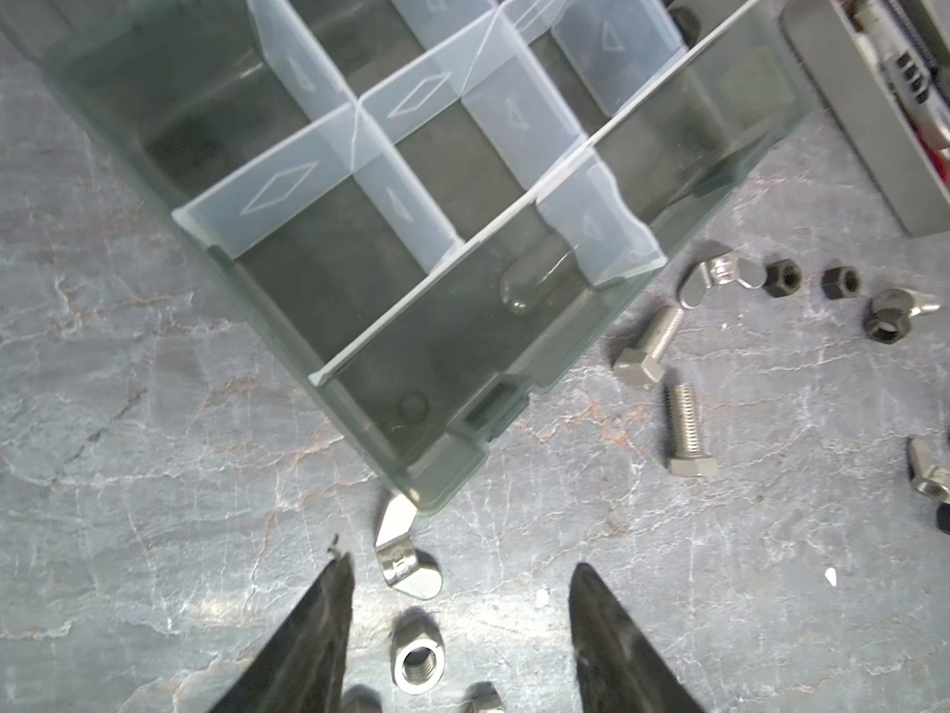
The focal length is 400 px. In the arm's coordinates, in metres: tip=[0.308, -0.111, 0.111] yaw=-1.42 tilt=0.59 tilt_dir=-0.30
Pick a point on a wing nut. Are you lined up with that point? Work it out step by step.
Wing nut: pixel (401, 555)
Where the gripper would land: (411, 502)
Gap right in the picture ≈ 0.001 m
Gap up in the picture ≈ -0.032 m
Picture right, in the arm's axes = (cos(yaw), sin(yaw)) = (cos(-1.42), sin(-1.42)) = (0.150, -0.989)
Picture up, in the arm's axes = (-sin(yaw), cos(yaw)) = (0.989, 0.150)
Move = gap right × picture right + gap up × picture up = 0.001 × (0.150, -0.989) + (-0.032) × (0.989, 0.150) = (-0.031, -0.006) m
Target = tip + move = (0.308, -0.111) + (-0.031, -0.006) = (0.277, -0.117) m
Distance to move = √((-0.031)² + (-0.006)²) = 0.032 m
Lined up (within 0.02 m)? 0.032 ≥ 0.02, so no
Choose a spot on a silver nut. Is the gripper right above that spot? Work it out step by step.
Silver nut: pixel (418, 662)
Where the gripper would land: (411, 502)
Gap right in the picture ≈ 0.012 m
Gap up in the picture ≈ -0.085 m
Picture right, in the arm's axes = (cos(yaw), sin(yaw)) = (cos(-1.42), sin(-1.42)) = (0.150, -0.989)
Picture up, in the arm's axes = (-sin(yaw), cos(yaw)) = (0.989, 0.150)
Move = gap right × picture right + gap up × picture up = 0.012 × (0.150, -0.989) + (-0.085) × (0.989, 0.150) = (-0.082, -0.025) m
Target = tip + move = (0.308, -0.111) + (-0.082, -0.025) = (0.226, -0.136) m
Distance to move = √((-0.082)² + (-0.025)²) = 0.086 m
Lined up (within 0.02 m)? 0.086 ≥ 0.02, so no
